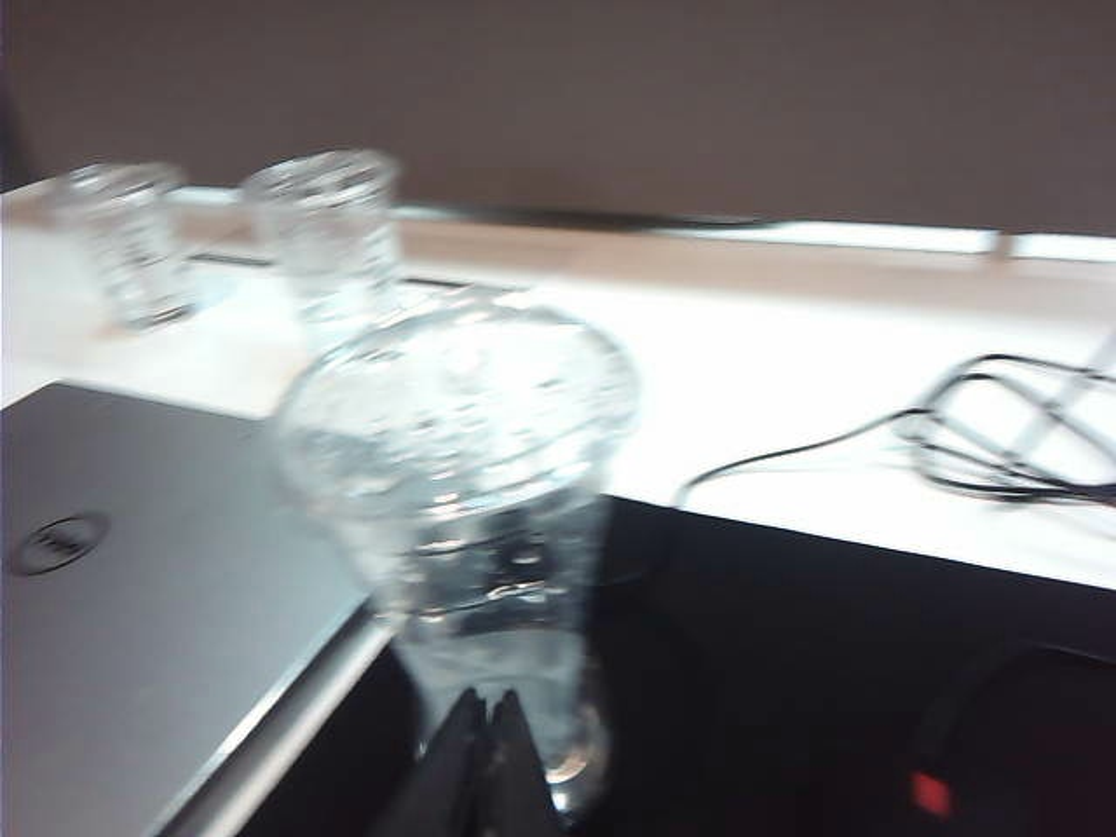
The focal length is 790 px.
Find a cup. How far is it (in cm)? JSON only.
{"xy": [114, 204], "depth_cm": 56.2}
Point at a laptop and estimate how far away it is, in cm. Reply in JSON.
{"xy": [176, 592], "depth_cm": 33.7}
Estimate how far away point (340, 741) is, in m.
0.281
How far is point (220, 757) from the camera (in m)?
0.267
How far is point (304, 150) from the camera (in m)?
0.785
